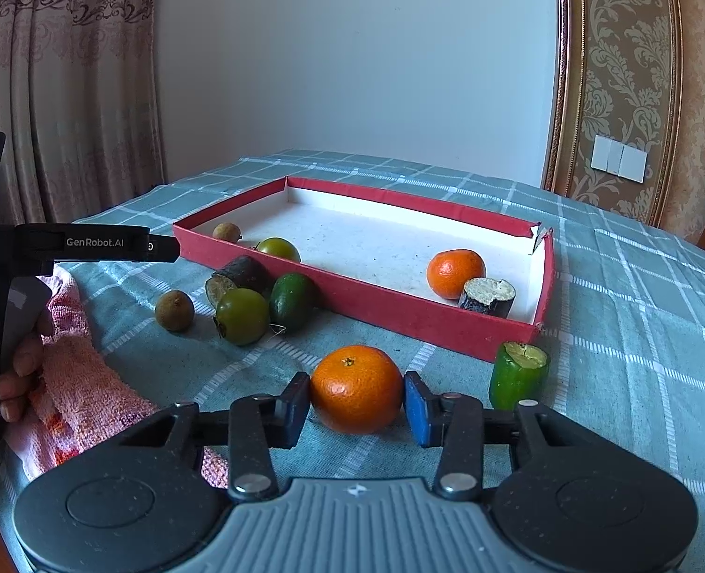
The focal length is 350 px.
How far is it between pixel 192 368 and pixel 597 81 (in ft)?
3.271

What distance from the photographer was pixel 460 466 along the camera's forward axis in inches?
2.37

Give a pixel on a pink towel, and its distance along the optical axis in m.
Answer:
(74, 383), 0.151 m

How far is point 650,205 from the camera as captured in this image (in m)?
0.700

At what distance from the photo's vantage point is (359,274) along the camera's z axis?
29.5 centimetres

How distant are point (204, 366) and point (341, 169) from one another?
514 millimetres

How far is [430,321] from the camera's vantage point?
0.688ft

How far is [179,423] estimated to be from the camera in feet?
0.243

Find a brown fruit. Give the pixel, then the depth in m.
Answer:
(226, 230), 0.316 m

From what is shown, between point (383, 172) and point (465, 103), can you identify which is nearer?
point (383, 172)

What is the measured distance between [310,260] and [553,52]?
0.860 meters

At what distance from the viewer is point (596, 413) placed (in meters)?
0.163

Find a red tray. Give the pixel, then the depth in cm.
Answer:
[369,307], 22.8 cm

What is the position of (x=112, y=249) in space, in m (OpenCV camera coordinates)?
(-0.132, -0.022, 0.160)

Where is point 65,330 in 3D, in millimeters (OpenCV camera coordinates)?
(-215, 30, 196)

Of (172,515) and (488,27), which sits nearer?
(172,515)

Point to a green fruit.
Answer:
(278, 248)

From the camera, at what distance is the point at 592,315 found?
0.819 ft

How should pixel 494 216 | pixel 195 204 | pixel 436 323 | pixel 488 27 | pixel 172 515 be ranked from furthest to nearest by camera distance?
pixel 488 27 > pixel 195 204 > pixel 494 216 > pixel 436 323 > pixel 172 515

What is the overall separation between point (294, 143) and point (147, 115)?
568 mm

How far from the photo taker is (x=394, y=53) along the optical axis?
78.5 cm
